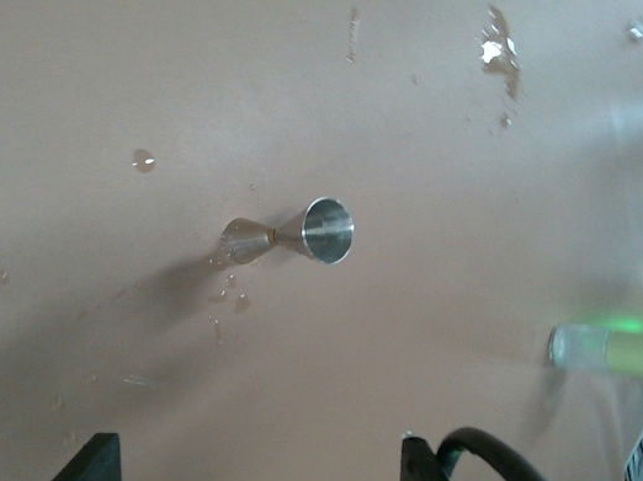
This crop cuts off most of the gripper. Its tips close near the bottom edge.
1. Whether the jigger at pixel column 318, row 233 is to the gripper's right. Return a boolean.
true
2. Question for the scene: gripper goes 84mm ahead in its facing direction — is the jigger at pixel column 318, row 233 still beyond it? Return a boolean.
true
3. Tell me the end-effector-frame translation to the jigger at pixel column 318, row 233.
31mm to the right, 81mm up and 201mm forward
